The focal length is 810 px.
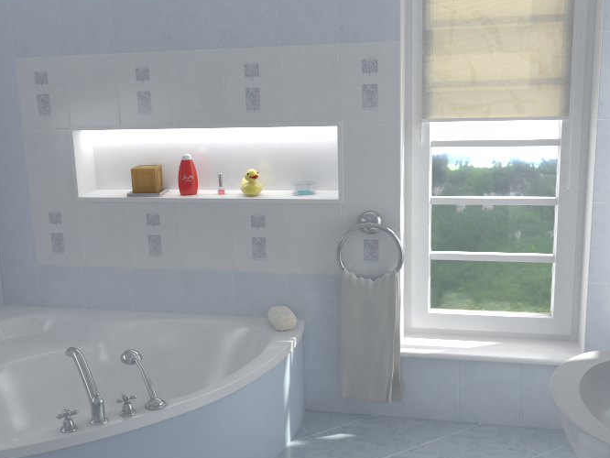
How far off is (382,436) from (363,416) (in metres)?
0.21

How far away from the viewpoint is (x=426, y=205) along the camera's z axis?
12.0 feet

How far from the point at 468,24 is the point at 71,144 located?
1847 mm

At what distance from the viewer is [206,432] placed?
2.97 m

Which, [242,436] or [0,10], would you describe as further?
[0,10]

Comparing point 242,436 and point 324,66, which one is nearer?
point 242,436

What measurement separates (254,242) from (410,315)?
81cm

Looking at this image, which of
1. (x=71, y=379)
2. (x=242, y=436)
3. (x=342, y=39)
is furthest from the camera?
(x=71, y=379)

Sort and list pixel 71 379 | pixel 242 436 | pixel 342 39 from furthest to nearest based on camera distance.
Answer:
1. pixel 71 379
2. pixel 342 39
3. pixel 242 436

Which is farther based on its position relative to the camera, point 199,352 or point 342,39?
point 199,352

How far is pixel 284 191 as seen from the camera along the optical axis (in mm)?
3759

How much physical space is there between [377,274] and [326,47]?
1001 millimetres

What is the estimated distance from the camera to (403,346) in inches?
144

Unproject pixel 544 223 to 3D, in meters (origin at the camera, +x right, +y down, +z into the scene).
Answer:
(1.03, -0.03, 3.61)

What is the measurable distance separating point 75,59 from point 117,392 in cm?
153

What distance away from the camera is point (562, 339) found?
3712 millimetres

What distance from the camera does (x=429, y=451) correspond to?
3.42 metres

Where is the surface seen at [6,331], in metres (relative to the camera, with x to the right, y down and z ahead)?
(-1.42, 0.49, 3.79)

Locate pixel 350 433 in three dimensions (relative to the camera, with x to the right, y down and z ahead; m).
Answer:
(0.20, 0.90, 3.58)

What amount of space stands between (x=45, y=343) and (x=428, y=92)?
2079 millimetres

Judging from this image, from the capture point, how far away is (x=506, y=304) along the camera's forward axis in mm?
3722

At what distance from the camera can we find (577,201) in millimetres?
3544

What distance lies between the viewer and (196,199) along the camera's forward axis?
3675 mm
